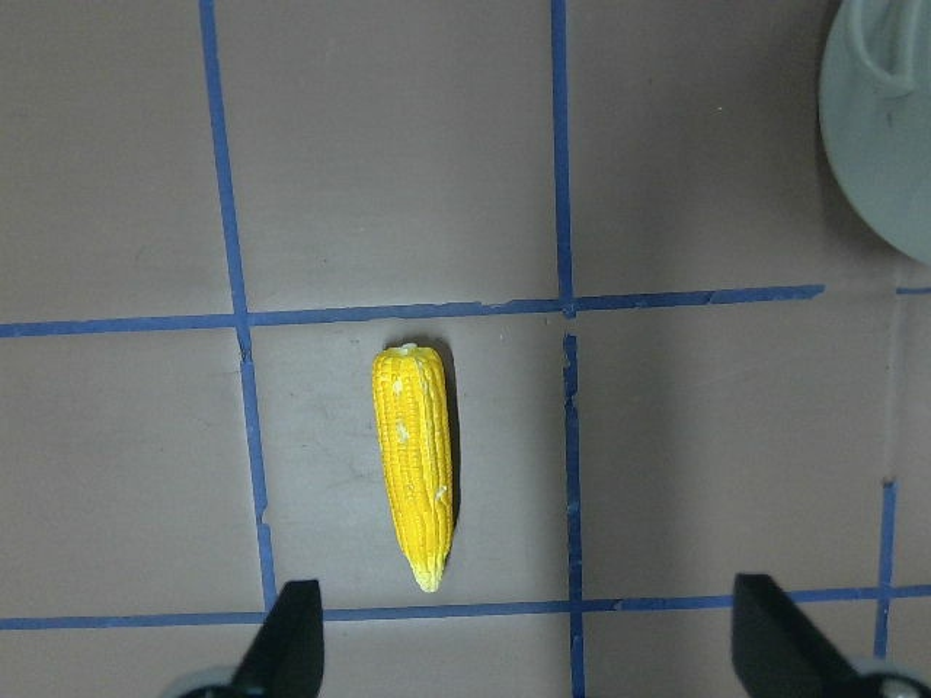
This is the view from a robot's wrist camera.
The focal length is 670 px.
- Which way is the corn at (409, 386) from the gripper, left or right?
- Left.
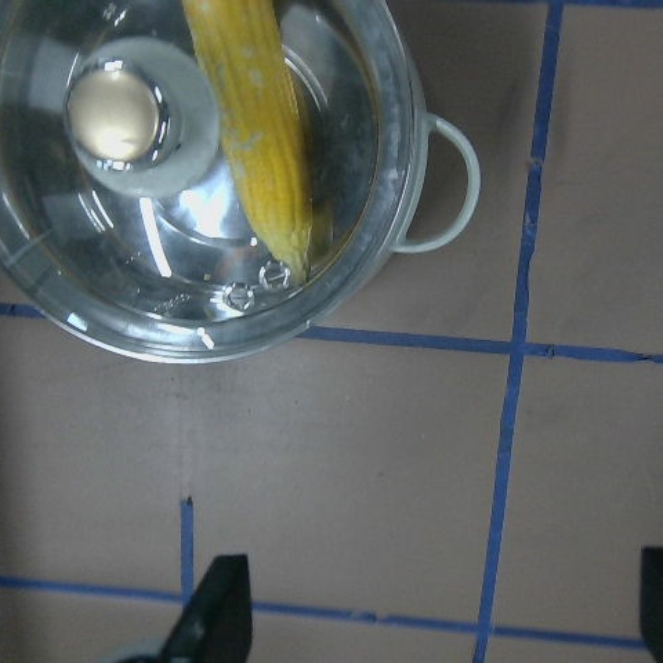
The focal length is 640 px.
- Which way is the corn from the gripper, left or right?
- Left.
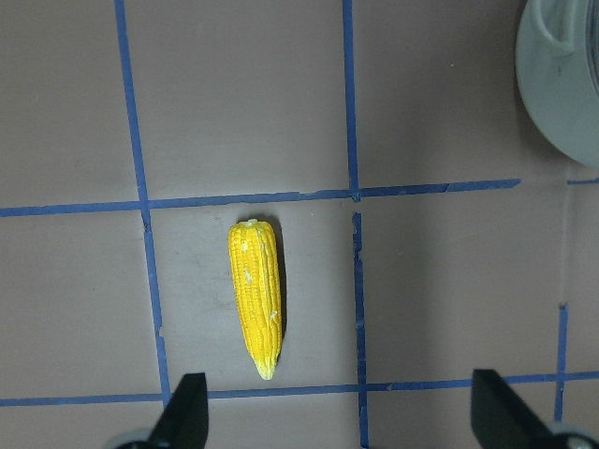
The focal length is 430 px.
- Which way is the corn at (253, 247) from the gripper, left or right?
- Left.
